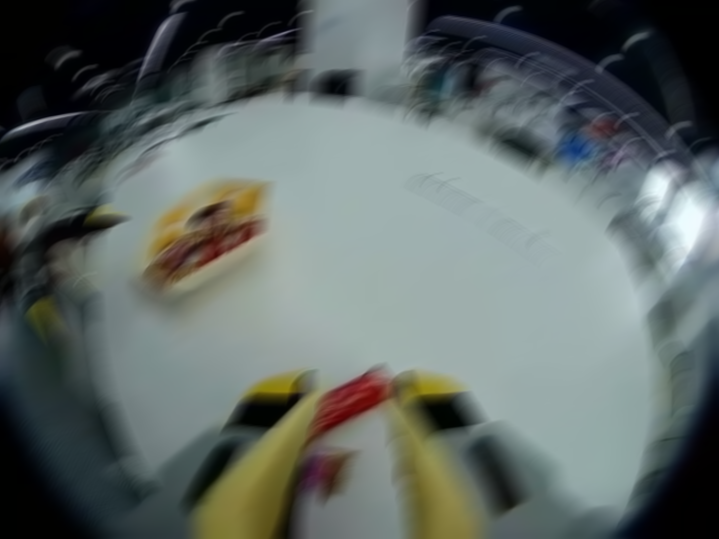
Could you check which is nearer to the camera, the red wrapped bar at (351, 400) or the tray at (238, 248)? The red wrapped bar, by the look of it.
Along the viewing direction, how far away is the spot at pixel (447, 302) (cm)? Roughly 23 centimeters.
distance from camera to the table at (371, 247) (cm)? It's 28 centimeters away.
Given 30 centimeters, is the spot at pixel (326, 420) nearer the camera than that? yes
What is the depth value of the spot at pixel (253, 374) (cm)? The camera is 17 centimeters from the spot at pixel (253, 374).
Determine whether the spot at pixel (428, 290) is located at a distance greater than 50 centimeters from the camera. no
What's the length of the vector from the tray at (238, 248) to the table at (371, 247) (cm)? That's roughly 15 centimeters.
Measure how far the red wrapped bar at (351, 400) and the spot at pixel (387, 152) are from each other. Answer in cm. Approximately 52 centimeters.
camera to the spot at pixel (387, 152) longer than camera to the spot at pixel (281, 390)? yes
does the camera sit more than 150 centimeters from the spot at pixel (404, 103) yes
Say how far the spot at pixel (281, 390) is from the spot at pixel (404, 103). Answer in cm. ~359 centimeters
